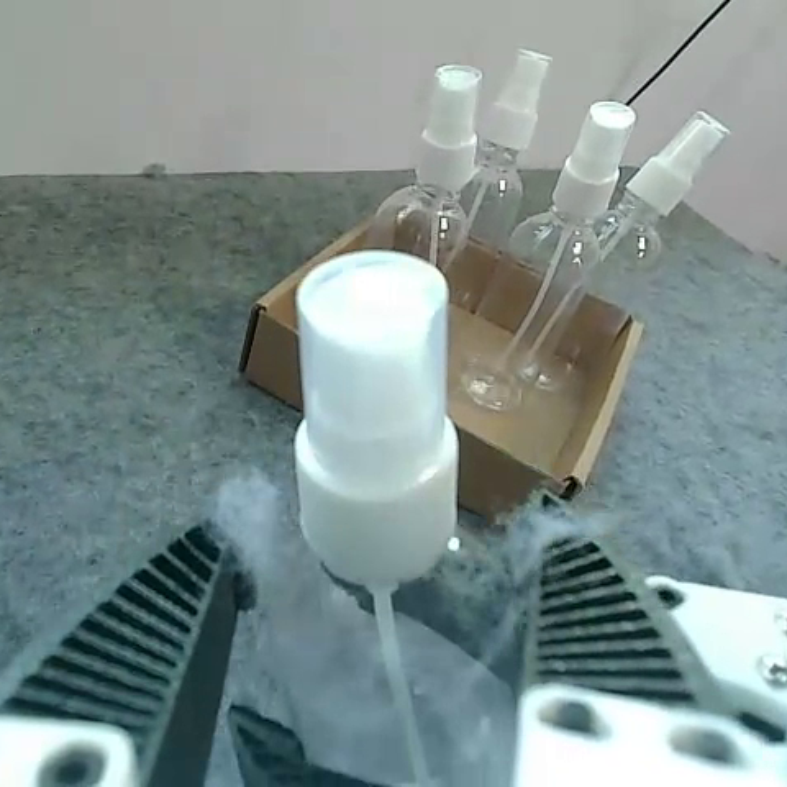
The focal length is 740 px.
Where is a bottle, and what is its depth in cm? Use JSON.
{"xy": [556, 241], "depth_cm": 32.2}
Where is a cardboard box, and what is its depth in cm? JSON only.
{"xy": [545, 443], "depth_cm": 35.6}
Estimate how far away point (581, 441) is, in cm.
31.6
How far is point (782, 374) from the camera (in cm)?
47.0
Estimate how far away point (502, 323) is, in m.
0.417
